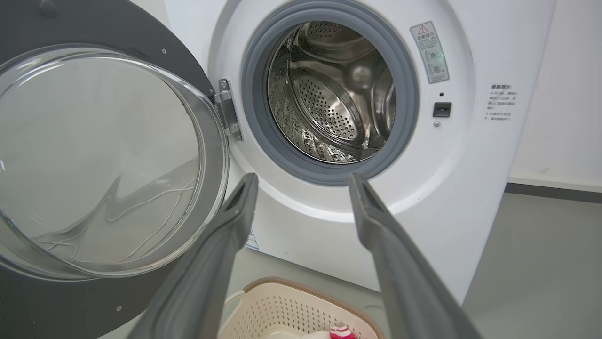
The depth of the steel drum at (329, 94) is 79.5 centimetres.
The z-distance from the camera to pixel (490, 28) is 25.8 centimetres.
The estimated depth of pixel (473, 181) from the camera is 34.6 centimetres.
The distance from the camera to pixel (307, 282) exceeds that to pixel (533, 54) by 40.3 centimetres.
The camera is separated from pixel (400, 46) by 32.5 centimetres.
The depth of pixel (190, 42) is 46.2 centimetres.
The depth at pixel (522, 72) is 26.3 centimetres.
